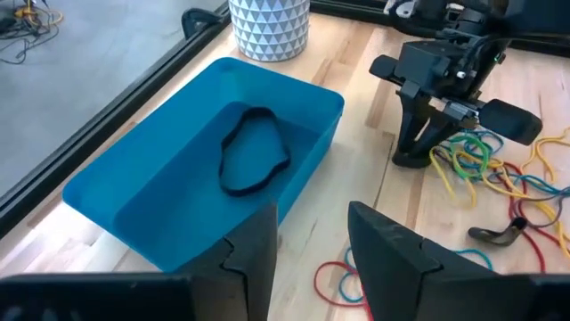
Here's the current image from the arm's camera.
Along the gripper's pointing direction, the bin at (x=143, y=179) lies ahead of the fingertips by 21.8 centimeters.
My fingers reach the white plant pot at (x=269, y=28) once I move 3.9 centimeters left, 10.0 centimeters up and 38.7 centimeters forward.
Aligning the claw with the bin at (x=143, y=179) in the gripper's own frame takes 18.2 centimeters left and 8.0 centimeters down.
